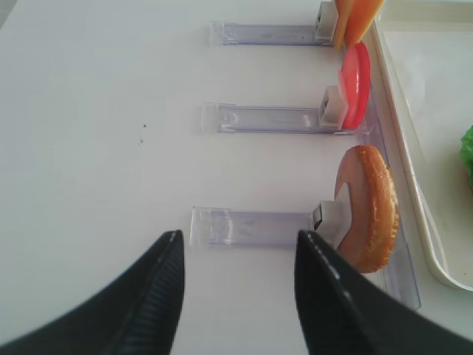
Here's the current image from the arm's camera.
Q: hmm, the white clip @ <334, 107>... left of my hand or right?
(1) left
(2) right
A: (2)
Q: How far forward until the jaws are level with the white clip @ <334, 107>?
(1) 15.3 cm
(2) 24.8 cm
A: (2)
